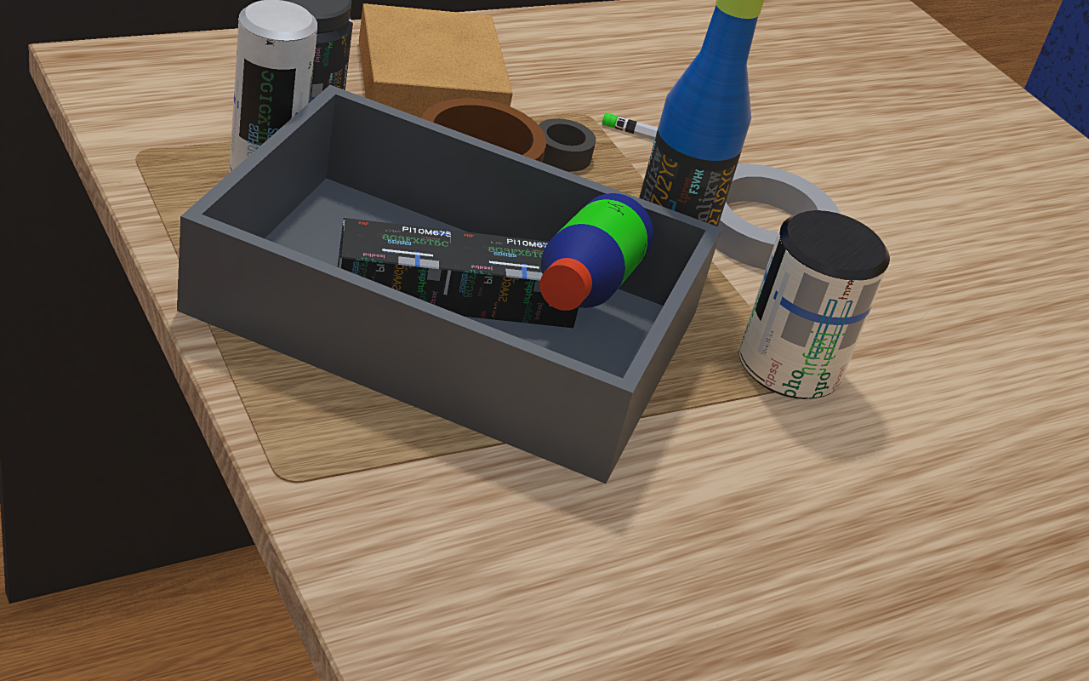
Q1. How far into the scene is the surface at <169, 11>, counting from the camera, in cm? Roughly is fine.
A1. 141 cm

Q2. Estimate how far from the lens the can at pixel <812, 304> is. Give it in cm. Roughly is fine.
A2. 97 cm

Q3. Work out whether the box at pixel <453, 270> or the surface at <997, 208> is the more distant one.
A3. the surface at <997, 208>

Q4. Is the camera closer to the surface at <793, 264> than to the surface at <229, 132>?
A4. yes

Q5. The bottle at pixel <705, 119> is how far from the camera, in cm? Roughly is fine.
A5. 100 cm

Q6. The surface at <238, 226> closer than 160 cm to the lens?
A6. yes

